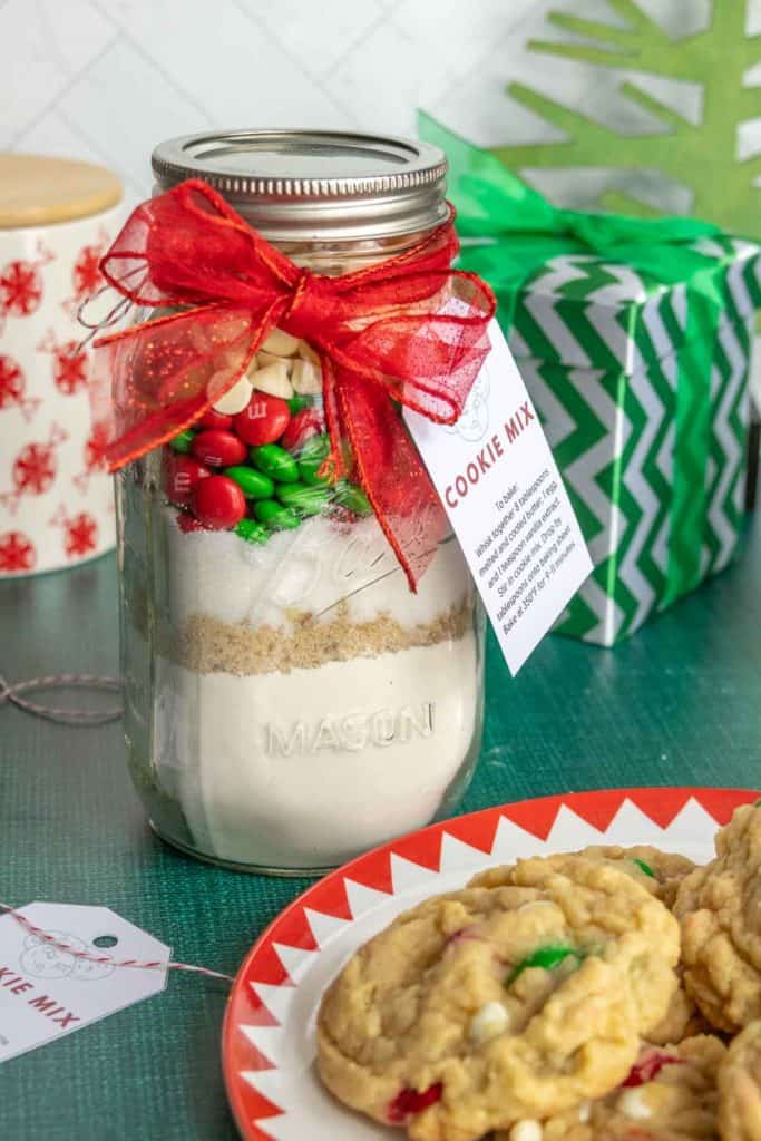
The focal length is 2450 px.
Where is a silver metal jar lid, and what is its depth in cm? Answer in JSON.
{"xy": [314, 181], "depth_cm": 54.9}
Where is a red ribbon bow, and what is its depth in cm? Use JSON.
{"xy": [337, 318], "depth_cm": 56.1}
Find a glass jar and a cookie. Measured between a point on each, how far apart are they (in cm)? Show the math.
Glass jar: pixel (300, 577), depth ≈ 58.0 cm
Cookie: pixel (625, 860), depth ≈ 55.4 cm
Offset across the image ≈ 9.8 cm
Depth offset = 58.0 - 55.4 = 2.6 cm
Total distance = sqrt(offset across the image^2 + depth offset^2) = sqrt(9.8^2 + 2.6^2) = 10.1 cm
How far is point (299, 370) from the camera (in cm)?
56.9
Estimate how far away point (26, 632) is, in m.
0.760
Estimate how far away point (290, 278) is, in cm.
55.5
